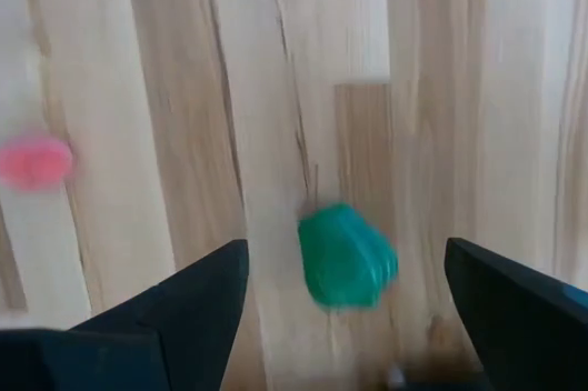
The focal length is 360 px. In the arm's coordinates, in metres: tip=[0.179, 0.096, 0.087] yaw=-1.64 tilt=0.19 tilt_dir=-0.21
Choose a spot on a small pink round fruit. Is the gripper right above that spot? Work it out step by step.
Small pink round fruit: at (35, 158)
Where the gripper would land: (331, 194)
Offset right in the image ≈ -0.149 m
Offset up in the image ≈ 0.024 m
Image right, in the arm's axes = (cos(yaw), sin(yaw)) = (cos(-1.64), sin(-1.64)) = (-0.069, -0.998)
Image up, in the arm's axes = (-sin(yaw), cos(yaw)) = (0.998, -0.069)
Move = offset right · image right + offset up · image up = -0.149 · (-0.069, -0.998) + 0.024 · (0.998, -0.069) = (0.034, 0.147) m
Target = tip + move = (0.179, 0.096) + (0.034, 0.147) = (0.213, 0.243) m
Distance to move = √(0.034² + 0.147²) = 0.151 m
Lined up (within 0.02 m)? 0.151 ≥ 0.02, so no
